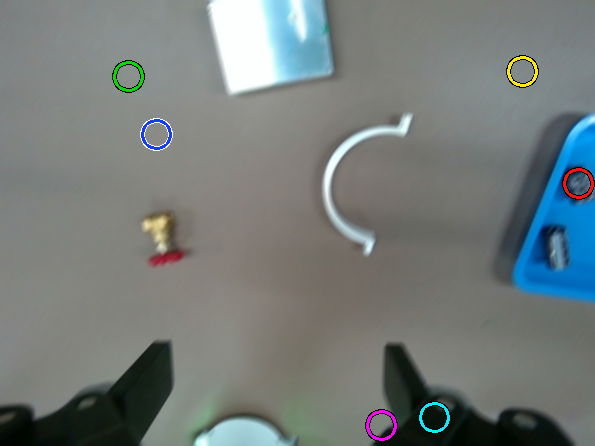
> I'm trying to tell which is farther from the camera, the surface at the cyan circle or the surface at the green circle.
The surface at the green circle
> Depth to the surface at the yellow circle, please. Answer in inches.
18.3 inches
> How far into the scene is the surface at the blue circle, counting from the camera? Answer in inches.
19.6 inches
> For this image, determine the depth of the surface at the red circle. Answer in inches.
19.1 inches
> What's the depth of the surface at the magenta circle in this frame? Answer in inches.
26.8 inches
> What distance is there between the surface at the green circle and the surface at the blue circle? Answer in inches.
3.1 inches
